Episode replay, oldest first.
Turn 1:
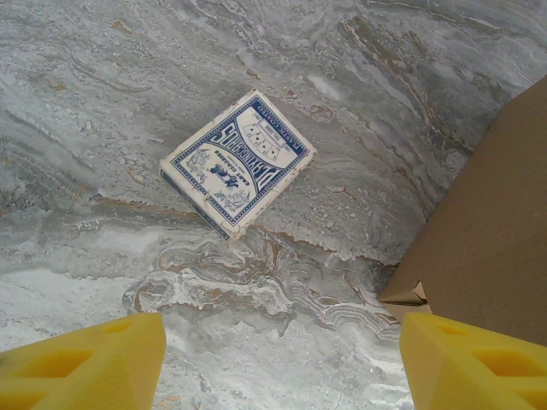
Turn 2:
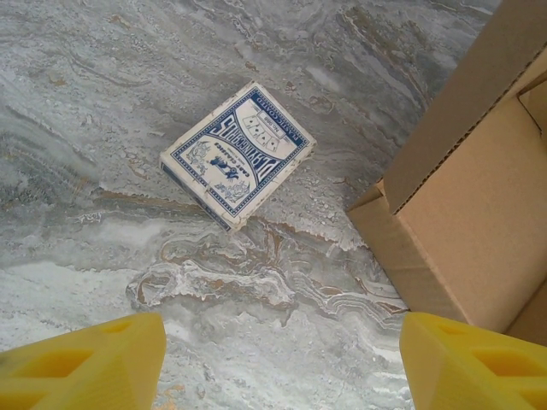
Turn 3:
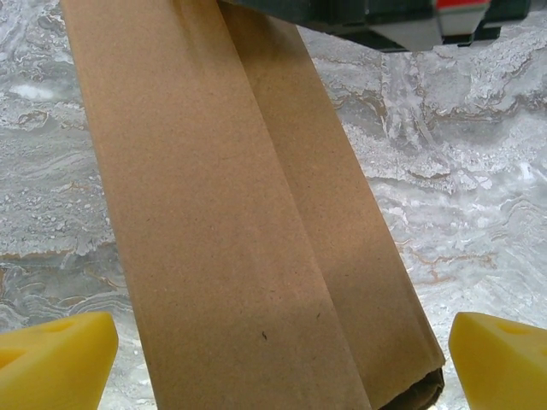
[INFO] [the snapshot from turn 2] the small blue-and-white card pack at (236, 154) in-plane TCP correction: Left by 0.029 meters / up by 0.007 meters.
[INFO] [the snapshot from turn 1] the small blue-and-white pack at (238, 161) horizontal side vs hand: Left.
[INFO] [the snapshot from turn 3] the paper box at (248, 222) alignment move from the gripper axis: Left by 0.010 meters / up by 0.026 meters.
